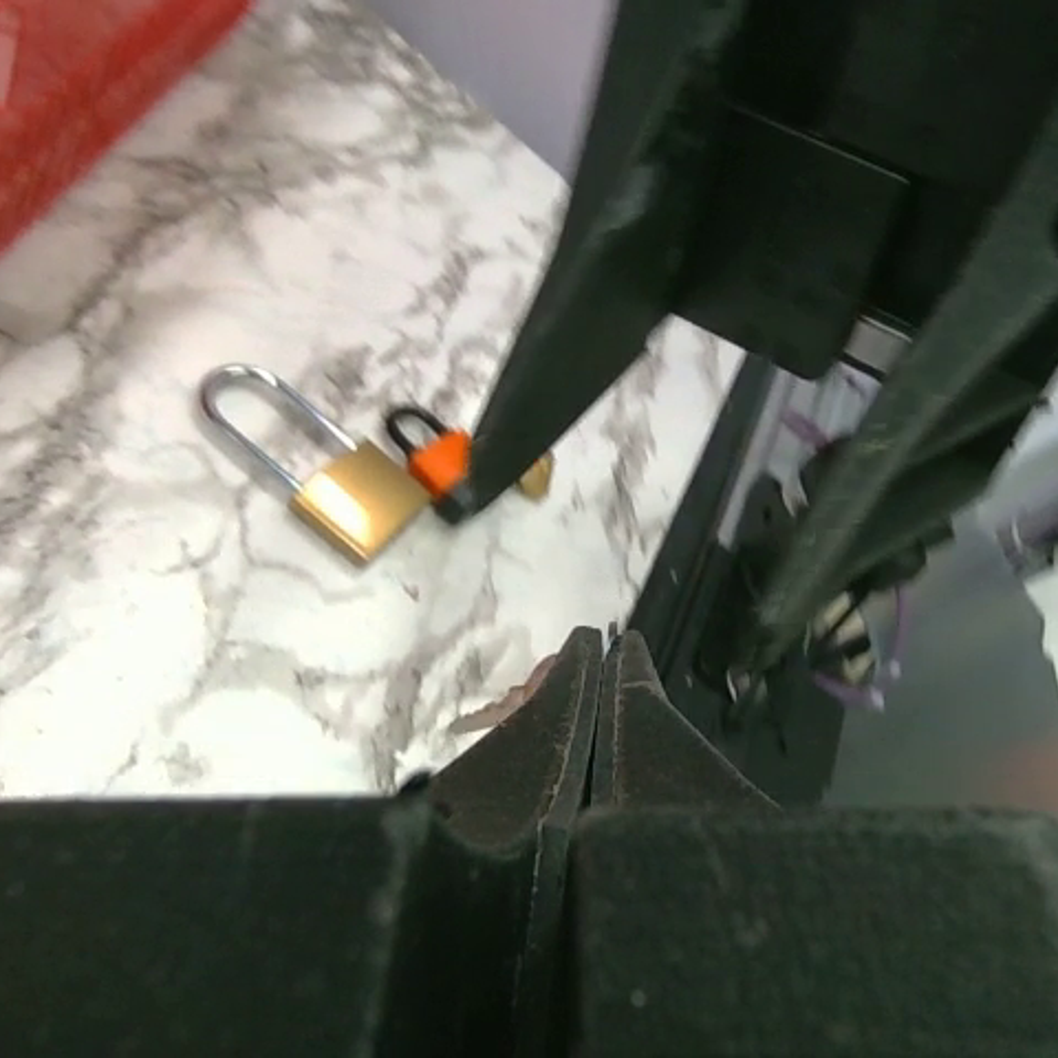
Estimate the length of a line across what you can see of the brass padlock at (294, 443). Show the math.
True size ≈ 11.8 cm
Edges: (212, 371), (397, 532)
Size in the image = √((397 − 212)² + (532 − 371)²) = 245 px
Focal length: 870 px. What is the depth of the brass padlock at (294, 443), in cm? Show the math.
Distance from the camera = focal length × true size / size in the image = 870 × 11.8 / 245 = 41.9 cm
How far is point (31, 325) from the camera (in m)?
0.38
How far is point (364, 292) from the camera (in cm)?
50.5
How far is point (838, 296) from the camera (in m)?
0.18
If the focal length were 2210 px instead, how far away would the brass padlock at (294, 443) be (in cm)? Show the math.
Distance from the camera = focal length × true size / size in the image = 2210 × 11.8 / 245 = 106.4 cm
